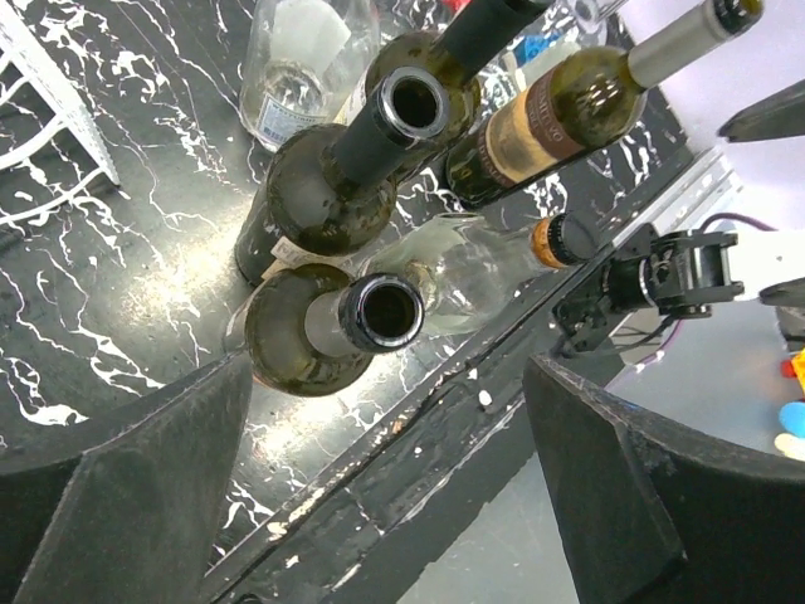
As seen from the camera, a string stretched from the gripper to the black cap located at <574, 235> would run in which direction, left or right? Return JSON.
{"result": "right"}

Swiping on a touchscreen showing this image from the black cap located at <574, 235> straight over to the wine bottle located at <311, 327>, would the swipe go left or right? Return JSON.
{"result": "left"}

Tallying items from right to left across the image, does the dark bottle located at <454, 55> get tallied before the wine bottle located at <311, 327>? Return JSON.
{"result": "yes"}

